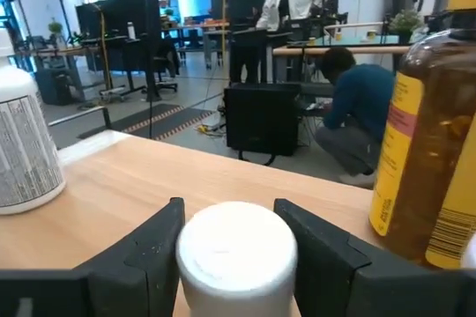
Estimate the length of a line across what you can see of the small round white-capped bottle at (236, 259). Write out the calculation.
Real size ≈ 3.2 cm
Edges: (177, 259), (297, 259)
Size in the image = 297 − 177 = 120 px
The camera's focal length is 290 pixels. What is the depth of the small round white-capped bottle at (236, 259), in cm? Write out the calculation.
Distance = focal length × real size / size in the image = 290 × 3.2 / 120 = 7.7 cm
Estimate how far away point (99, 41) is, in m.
4.03
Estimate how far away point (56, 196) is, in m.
0.24
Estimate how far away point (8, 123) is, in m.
0.20
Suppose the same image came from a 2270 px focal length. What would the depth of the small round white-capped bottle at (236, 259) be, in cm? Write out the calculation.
Distance = focal length × real size / size in the image = 2270 × 3.2 / 120 = 60.5 cm
